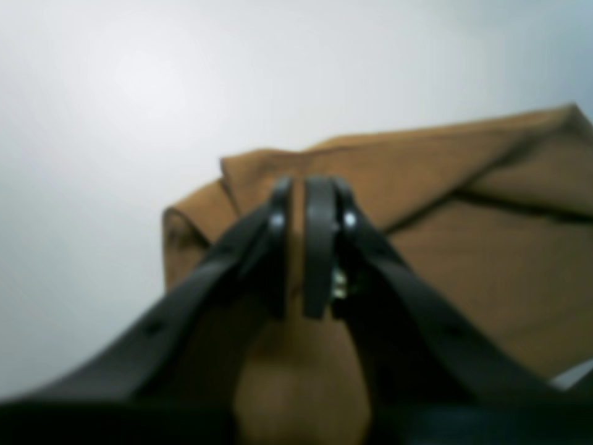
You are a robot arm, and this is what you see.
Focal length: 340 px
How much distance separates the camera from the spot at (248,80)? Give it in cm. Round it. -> 16 cm
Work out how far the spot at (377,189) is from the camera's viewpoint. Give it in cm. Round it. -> 17 cm
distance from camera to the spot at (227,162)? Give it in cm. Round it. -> 15 cm
